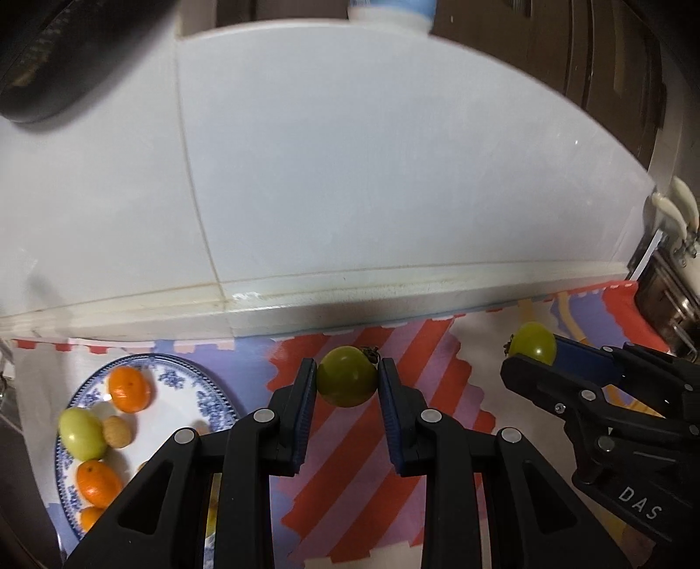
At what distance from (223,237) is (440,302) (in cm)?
20.0

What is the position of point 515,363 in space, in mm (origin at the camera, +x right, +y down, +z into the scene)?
(82, 32, 109)

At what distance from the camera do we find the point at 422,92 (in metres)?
0.126

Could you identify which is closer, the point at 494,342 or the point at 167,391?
the point at 167,391

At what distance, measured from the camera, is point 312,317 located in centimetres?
23.0

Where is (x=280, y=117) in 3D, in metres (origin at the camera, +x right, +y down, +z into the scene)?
(-0.038, -0.105, 0.127)

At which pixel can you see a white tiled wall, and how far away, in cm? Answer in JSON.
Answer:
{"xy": [350, 175], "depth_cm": 16.4}

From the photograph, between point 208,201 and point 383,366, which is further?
point 208,201

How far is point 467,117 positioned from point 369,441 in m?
0.244

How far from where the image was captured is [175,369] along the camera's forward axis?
196 mm

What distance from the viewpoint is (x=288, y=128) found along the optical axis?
0.438ft

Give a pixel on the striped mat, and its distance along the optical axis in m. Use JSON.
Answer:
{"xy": [357, 467], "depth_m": 0.166}

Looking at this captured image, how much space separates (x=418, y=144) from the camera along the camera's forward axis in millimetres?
153

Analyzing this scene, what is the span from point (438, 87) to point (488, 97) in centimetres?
4.1

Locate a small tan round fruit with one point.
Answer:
[117,431]

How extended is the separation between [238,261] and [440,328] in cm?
19.3

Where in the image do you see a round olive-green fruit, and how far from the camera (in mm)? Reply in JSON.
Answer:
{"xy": [347, 375], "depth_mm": 113}

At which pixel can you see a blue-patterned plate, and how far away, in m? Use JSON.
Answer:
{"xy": [206, 394], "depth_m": 0.185}

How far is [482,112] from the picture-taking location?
0.137 metres

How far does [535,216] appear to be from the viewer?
0.695ft

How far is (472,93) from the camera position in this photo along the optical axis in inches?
4.98

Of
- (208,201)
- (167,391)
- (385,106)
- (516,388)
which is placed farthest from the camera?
(167,391)

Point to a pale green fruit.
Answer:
(81, 433)
